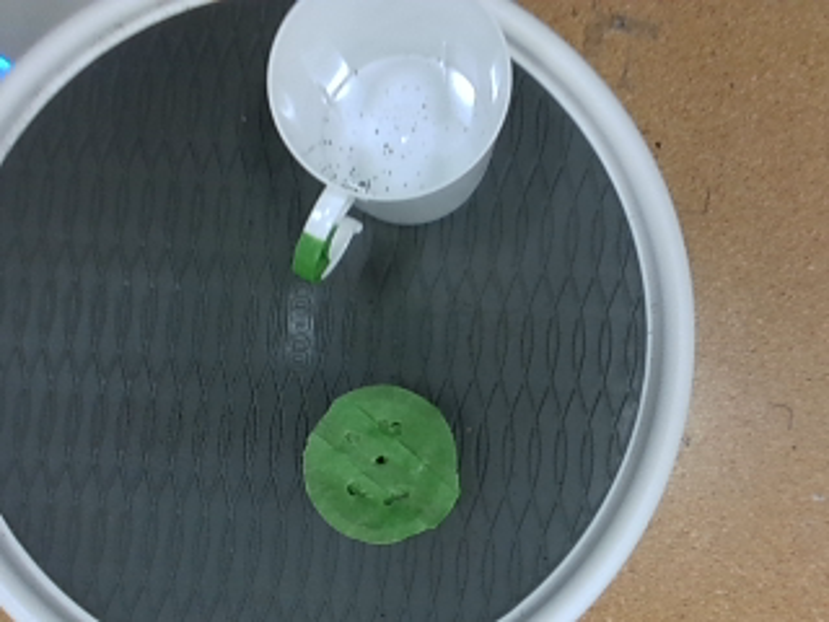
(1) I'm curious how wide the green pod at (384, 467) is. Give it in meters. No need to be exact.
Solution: 0.05 m
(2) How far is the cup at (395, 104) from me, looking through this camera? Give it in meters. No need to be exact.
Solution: 0.30 m
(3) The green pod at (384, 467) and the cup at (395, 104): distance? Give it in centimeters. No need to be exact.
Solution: 14 cm
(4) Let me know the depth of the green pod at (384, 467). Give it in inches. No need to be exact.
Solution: 11 in
